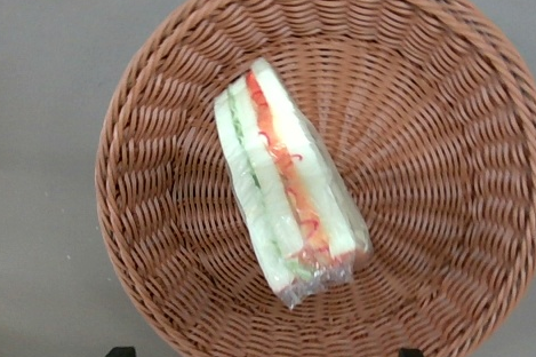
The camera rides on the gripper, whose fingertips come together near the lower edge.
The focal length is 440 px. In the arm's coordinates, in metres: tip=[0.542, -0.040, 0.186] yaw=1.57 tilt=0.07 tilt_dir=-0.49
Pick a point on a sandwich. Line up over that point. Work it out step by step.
Sandwich: at (288, 177)
Where the gripper would land: (281, 298)
Offset right in the image ≈ 0.003 m
Offset up in the image ≈ 0.054 m
Image right, in the arm's axes = (cos(yaw), sin(yaw)) = (cos(1.57), sin(1.57)) = (0.001, 1.000)
Image up, in the arm's axes = (-sin(yaw), cos(yaw)) = (-1.000, 0.001)
Move = offset right × image right + offset up × image up = 0.003 × (0.001, 1.000) + 0.054 × (-1.000, 0.001) = (-0.054, 0.003) m
New position = tip + move = (0.542, -0.040) + (-0.054, 0.003) = (0.488, -0.037) m
Distance to move = √((-0.054)² + 0.003²) = 0.054 m
Lined up to begin with (within 0.02 m)? 0.054 ≥ 0.02, so no
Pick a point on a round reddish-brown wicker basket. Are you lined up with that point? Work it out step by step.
Round reddish-brown wicker basket: at (472, 104)
Where the gripper would land: (281, 298)
Offset right in the image ≈ 0.120 m
Offset up in the image ≈ 0.091 m
Image right, in the arm's axes = (cos(yaw), sin(yaw)) = (cos(1.57), sin(1.57)) = (0.001, 1.000)
Image up, in the arm's axes = (-sin(yaw), cos(yaw)) = (-1.000, 0.001)
Move = offset right × image right + offset up × image up = 0.120 × (0.001, 1.000) + 0.091 × (-1.000, 0.001) = (-0.091, 0.120) m
New position = tip + move = (0.542, -0.040) + (-0.091, 0.120) = (0.451, 0.080) m
Distance to move = √((-0.091)² + 0.120²) = 0.151 m
Lined up (within 0.02 m)? 0.151 ≥ 0.02, so no
